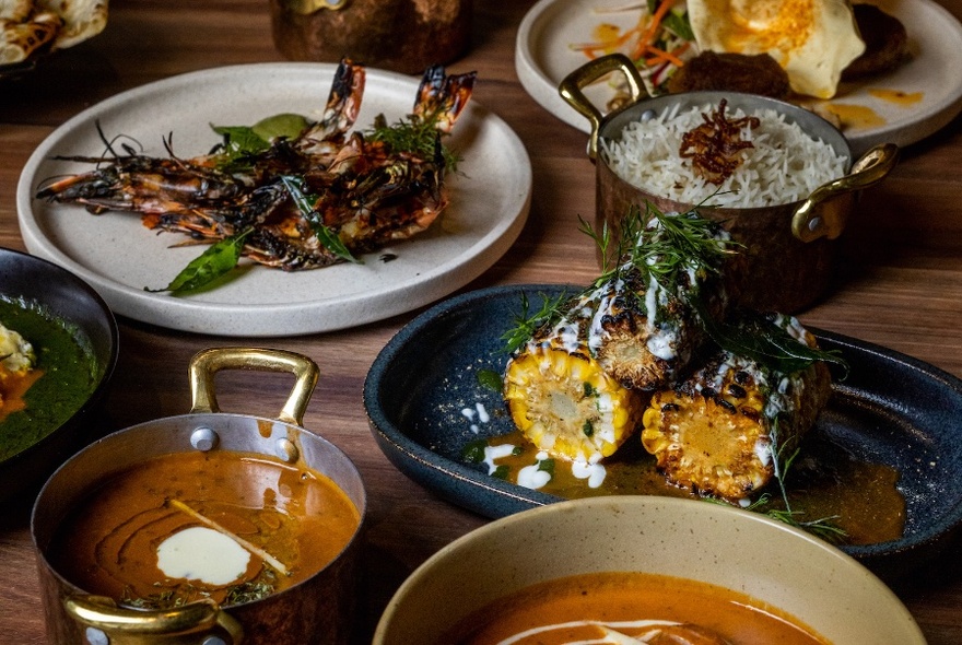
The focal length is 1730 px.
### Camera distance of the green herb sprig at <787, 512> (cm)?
around 65 centimeters

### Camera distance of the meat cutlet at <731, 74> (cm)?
around 91 centimeters

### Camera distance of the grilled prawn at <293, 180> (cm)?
around 82 centimeters

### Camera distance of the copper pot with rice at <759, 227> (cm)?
around 75 centimeters

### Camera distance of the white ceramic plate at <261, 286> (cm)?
around 81 centimeters

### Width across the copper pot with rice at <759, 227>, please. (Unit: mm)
around 140 millimeters

